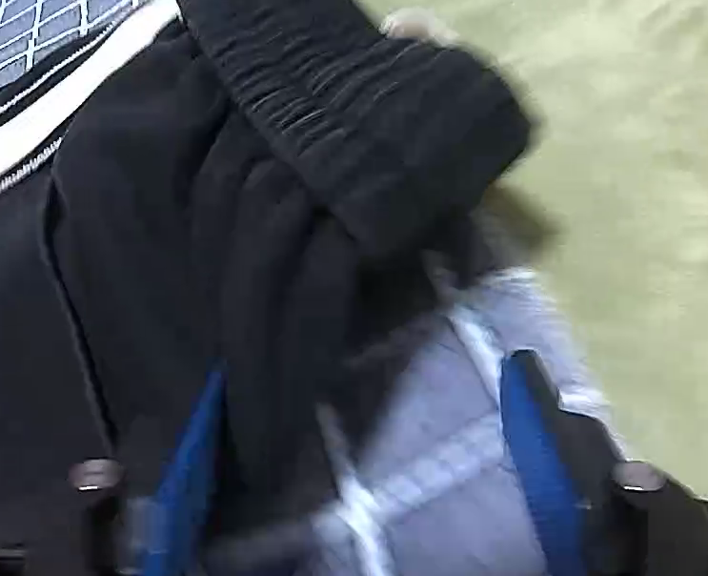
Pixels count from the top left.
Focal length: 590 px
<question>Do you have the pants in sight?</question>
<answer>yes</answer>
